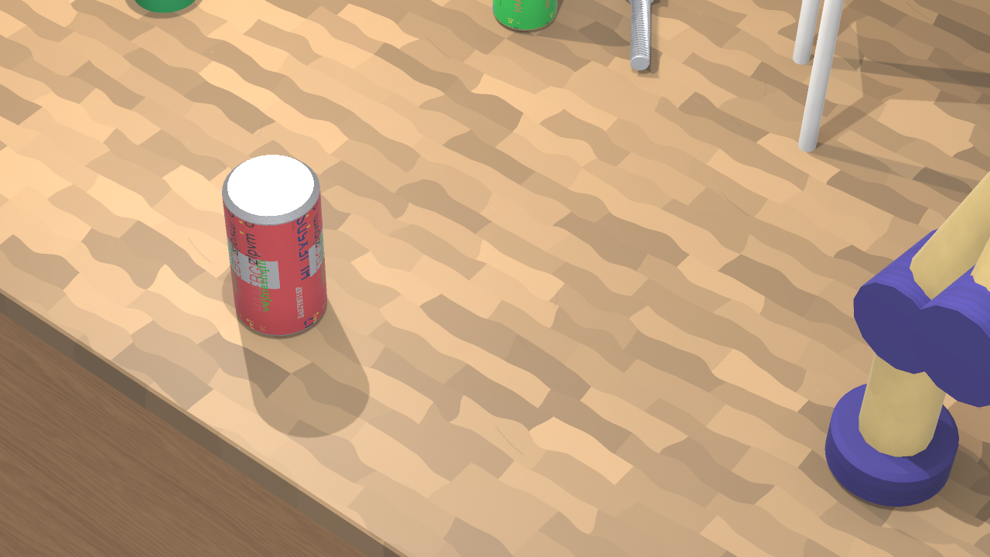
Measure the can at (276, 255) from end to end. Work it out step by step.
True size ≈ 13.2 cm
Endpoints: (268, 155), (283, 335)
Size in the image = √((283 - 268)² + (335 - 155)²) = 181 px
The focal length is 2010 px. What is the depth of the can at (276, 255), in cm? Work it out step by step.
Distance = focal length · true size / size in the image = 2010 · 13.2 / 181 = 146.6 cm
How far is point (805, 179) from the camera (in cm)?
154.0
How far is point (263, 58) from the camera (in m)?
1.621
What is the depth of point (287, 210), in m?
1.338
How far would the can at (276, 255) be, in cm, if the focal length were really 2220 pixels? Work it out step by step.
Distance = focal length · true size / size in the image = 2220 · 13.2 / 181 = 161.9 cm
